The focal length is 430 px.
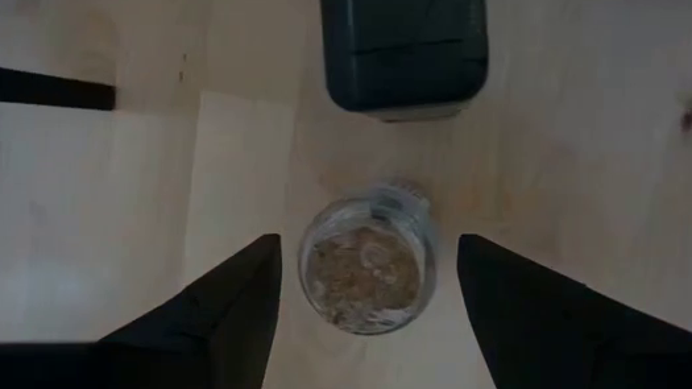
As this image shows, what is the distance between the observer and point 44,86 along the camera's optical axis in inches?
5.89

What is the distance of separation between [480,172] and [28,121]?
204 mm

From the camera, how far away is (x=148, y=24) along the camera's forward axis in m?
0.177

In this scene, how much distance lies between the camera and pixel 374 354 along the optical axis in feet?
0.580

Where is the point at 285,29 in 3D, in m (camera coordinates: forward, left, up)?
(0.166, 0.024, 0.065)

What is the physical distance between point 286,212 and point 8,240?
0.486 ft

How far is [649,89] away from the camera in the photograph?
14.5 cm

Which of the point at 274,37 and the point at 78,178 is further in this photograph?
the point at 78,178

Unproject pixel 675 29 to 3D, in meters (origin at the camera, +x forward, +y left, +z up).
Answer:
(0.141, -0.109, 0.054)

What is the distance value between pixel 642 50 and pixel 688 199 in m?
0.053

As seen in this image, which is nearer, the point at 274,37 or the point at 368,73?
the point at 368,73

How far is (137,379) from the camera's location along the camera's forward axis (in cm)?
4.2

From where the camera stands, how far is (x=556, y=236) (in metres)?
0.157

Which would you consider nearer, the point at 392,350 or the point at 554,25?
the point at 554,25

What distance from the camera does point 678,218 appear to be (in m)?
0.149

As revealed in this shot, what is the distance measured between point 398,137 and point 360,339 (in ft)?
0.274

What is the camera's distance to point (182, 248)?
0.188 m
